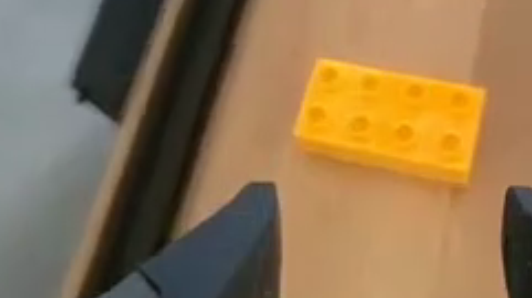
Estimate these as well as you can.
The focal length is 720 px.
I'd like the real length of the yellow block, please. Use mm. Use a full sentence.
From one end to the other, the yellow block is roughly 65 mm.

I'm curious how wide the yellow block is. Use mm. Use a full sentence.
A gripper closing on the yellow block needs an opening of about 36 mm.

